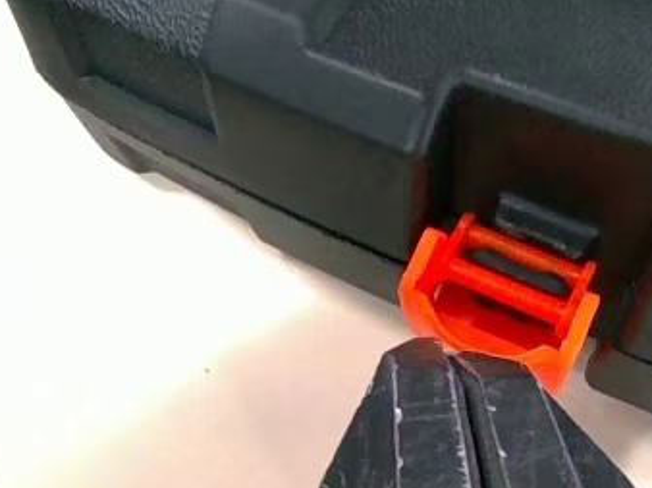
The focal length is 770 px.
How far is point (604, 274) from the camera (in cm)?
11.6
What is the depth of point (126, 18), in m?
0.12
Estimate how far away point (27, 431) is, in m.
0.15
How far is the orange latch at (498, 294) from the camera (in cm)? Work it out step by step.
Actual span ~ 2.7 cm
Opposite edges: (412, 257), (587, 333)
Span in the image = sqrt((587 - 412)**2 + (333 - 257)**2) = 191 px
Depth = focal length * actual span / span in the image = 770 * 2.7 / 191 = 10.9 cm
